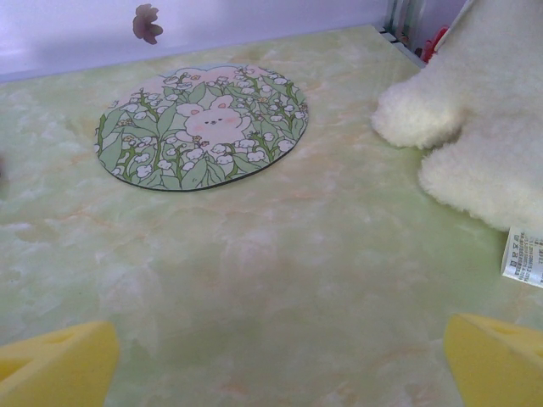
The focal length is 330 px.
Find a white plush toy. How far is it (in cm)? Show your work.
Pixel: (484, 127)
Edge pixels: (457, 17), (457, 208)
Size in pixels = 208 − 17 = 191 px
Physical size ≈ 10.6 cm
Distance = focal length × physical size / size in pixels = 330 × 10.6 / 191 = 18.3 cm
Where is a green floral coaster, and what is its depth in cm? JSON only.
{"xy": [204, 127], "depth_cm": 27.4}
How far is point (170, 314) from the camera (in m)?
0.172
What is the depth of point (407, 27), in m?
0.420
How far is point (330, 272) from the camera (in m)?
0.184
